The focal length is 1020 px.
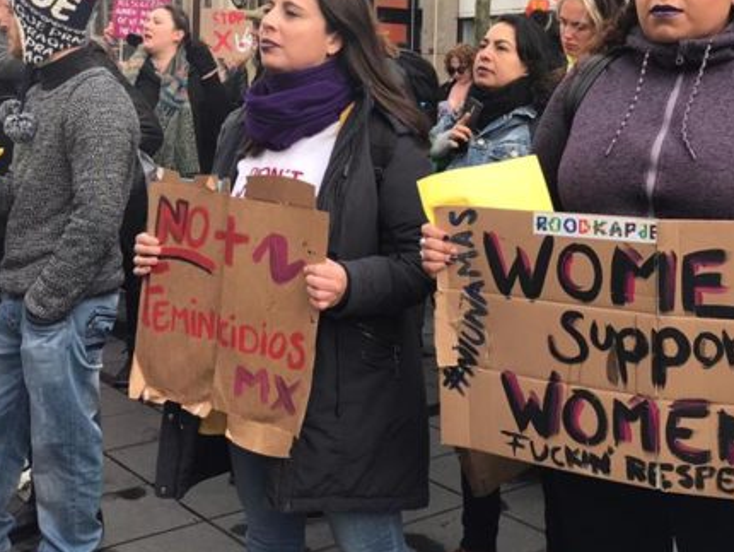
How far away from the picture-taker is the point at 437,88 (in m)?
6.41

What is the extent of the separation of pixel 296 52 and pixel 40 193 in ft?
3.64

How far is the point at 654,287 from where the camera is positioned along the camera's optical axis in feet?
6.58

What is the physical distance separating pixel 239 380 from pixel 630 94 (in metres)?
1.14

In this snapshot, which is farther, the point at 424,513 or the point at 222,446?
the point at 424,513

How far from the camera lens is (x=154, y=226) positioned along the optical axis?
2.72 m

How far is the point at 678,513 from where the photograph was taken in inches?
83.8

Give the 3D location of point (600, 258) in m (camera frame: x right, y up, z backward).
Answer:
(0.48, 0.03, -2.05)

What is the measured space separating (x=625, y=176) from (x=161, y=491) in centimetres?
148

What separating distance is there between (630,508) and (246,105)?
1360 mm

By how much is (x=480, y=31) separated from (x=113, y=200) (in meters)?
11.5

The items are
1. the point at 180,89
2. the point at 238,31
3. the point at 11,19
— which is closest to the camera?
the point at 11,19

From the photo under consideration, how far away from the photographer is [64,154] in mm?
3163

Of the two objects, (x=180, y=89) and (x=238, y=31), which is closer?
(x=180, y=89)

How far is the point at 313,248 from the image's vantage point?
7.58ft

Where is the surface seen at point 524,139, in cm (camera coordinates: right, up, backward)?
(58, 50, -367)

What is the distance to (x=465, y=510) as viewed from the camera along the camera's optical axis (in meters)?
3.70

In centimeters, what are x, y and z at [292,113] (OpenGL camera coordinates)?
(-18, 40, -250)

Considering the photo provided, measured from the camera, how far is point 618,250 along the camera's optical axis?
2.03m

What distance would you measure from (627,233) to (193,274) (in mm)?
1131

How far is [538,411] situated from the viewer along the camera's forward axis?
217 cm

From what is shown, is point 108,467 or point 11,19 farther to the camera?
point 108,467

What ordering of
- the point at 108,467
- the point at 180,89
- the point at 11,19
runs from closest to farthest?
the point at 11,19
the point at 108,467
the point at 180,89
